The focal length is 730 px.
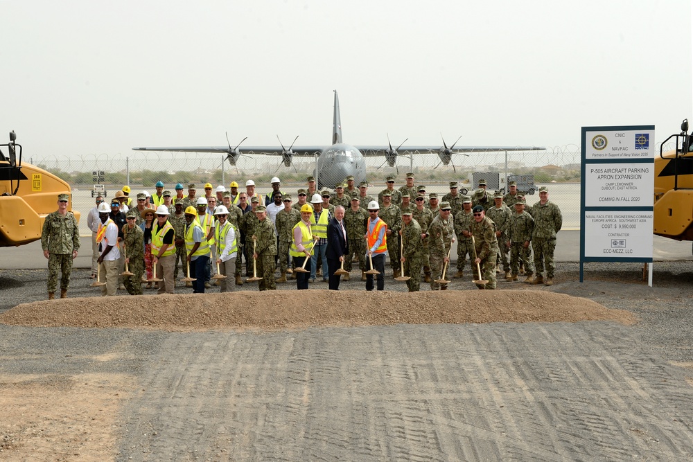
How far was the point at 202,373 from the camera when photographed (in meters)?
8.45

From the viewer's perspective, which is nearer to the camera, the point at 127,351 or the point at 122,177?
the point at 127,351

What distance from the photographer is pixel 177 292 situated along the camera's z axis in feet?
47.0

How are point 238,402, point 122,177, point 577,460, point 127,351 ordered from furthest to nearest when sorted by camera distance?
point 122,177
point 127,351
point 238,402
point 577,460

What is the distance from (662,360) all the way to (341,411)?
4279 mm

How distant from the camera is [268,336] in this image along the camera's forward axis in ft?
33.3

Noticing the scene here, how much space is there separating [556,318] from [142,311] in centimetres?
625

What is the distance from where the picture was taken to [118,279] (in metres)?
14.6

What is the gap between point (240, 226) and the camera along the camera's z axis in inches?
620

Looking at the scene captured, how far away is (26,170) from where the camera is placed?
16016mm

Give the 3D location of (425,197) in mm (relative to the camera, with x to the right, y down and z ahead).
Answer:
(1863, -804, 17219)

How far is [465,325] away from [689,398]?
3.51 meters

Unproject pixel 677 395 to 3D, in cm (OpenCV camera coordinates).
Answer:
(352, 175, 772)

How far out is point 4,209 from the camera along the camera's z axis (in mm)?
14734

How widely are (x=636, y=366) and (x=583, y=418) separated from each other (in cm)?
196

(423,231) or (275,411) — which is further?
(423,231)

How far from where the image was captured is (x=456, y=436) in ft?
21.9

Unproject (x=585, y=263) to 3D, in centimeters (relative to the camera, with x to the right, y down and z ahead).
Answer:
(592, 81, 1802)

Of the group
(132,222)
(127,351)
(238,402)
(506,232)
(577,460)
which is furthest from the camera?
(506,232)

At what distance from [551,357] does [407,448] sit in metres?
3.30

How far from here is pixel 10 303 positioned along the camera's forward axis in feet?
44.3

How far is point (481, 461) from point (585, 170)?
382 inches

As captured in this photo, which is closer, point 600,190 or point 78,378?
point 78,378
